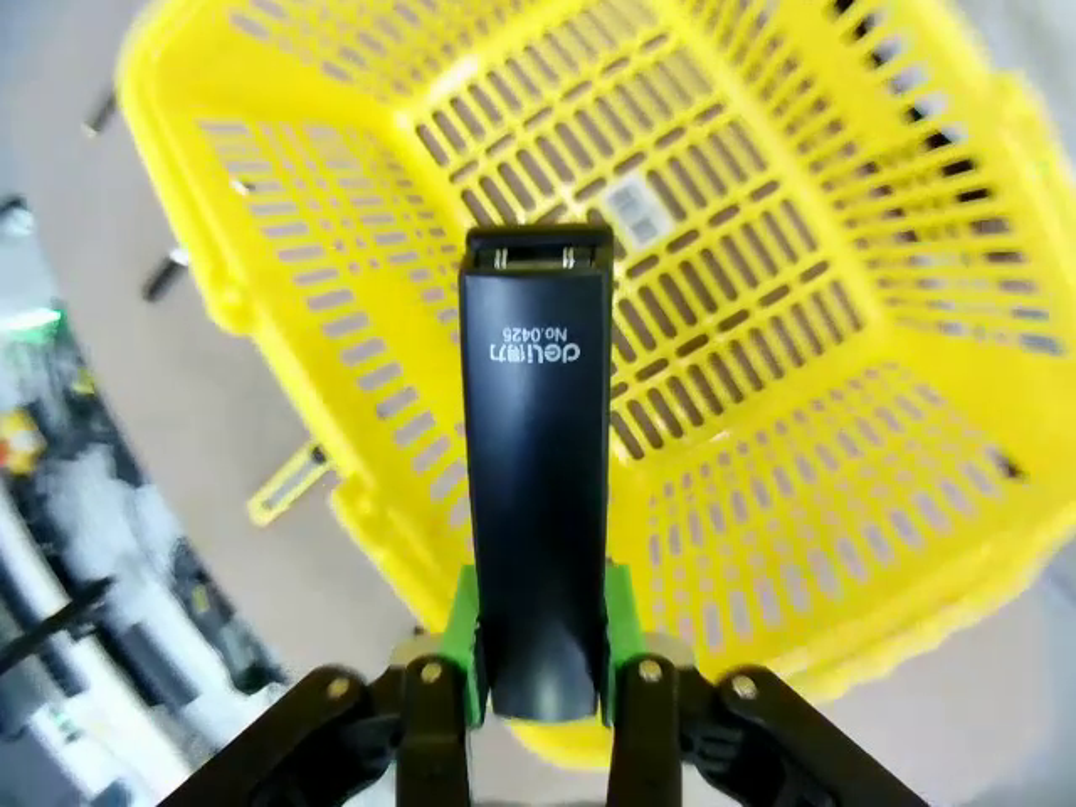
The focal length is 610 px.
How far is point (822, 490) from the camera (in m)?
0.252
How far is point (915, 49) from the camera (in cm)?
14.4
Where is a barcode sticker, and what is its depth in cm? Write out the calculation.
Position in the image: (641, 219)
Endpoints: (617, 181), (655, 241)
Size in the image = √((655 - 617)² + (241 - 181)²) = 71 px
True size ≈ 4.0 cm
Depth = focal length · true size / size in the image = 610 · 4.0 / 71 = 34.4 cm
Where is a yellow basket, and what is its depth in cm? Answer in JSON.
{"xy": [834, 200], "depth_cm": 28.7}
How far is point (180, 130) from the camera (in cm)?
19.6
